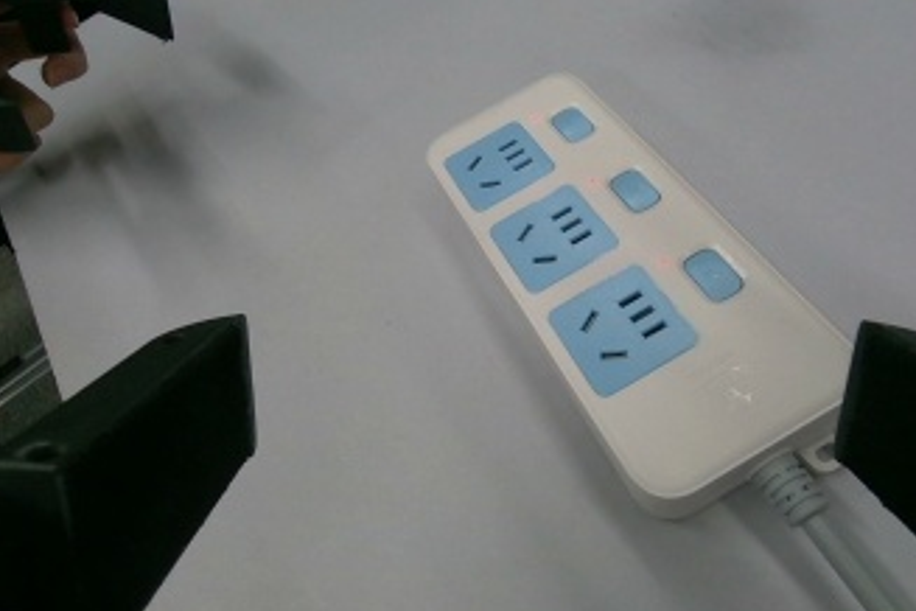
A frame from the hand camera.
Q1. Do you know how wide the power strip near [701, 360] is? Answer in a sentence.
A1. The estimated width of the power strip near [701, 360] is 68 mm.

